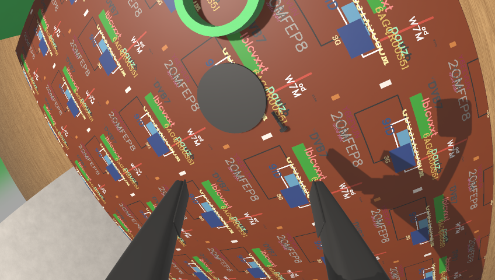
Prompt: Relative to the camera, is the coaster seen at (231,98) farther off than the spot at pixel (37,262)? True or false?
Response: False

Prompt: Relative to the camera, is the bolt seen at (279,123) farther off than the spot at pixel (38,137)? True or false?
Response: False

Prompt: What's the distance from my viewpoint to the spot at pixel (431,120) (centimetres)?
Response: 22.9 centimetres

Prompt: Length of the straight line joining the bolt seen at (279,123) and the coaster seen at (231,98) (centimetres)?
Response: 6.3 centimetres

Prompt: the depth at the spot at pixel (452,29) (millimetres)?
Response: 180 millimetres

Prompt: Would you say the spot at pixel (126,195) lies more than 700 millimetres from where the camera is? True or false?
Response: False

